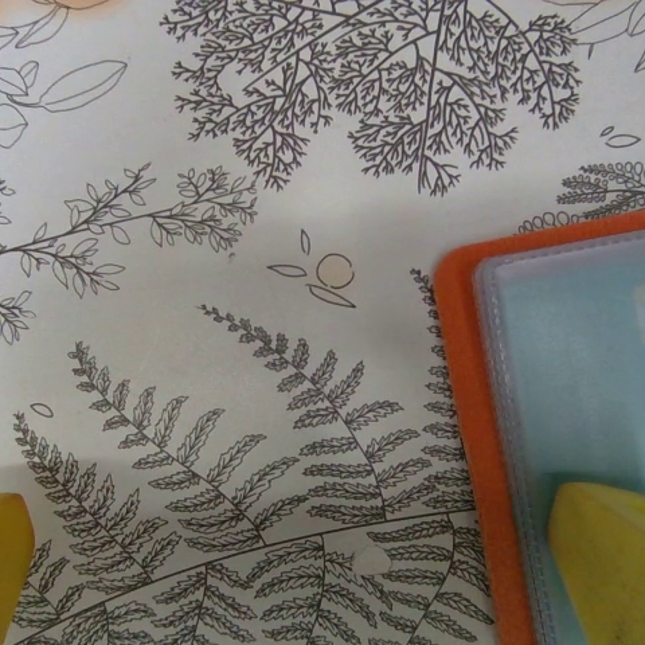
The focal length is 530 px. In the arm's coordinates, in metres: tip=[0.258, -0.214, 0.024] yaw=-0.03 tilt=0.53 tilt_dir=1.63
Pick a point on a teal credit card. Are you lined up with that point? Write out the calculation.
Teal credit card: pixel (593, 325)
Going straight down, the gripper lands at: (293, 498)
Gap right in the picture ≈ 0.056 m
Gap up in the picture ≈ 0.033 m
Picture right, in the arm's axes = (cos(yaw), sin(yaw)) = (cos(-0.03), sin(-0.03)) = (1.000, -0.030)
Picture up, in the arm's axes = (-sin(yaw), cos(yaw)) = (0.030, 1.000)
Move = gap right × picture right + gap up × picture up = 0.056 × (1.000, -0.030) + 0.033 × (0.030, 1.000) = (0.057, 0.031) m
New position = tip + move = (0.258, -0.214) + (0.057, 0.031) = (0.315, -0.183) m
Distance to move = √(0.057² + 0.031²) = 0.065 m
Lined up (within 0.02 m)? 0.065 ≥ 0.02, so no
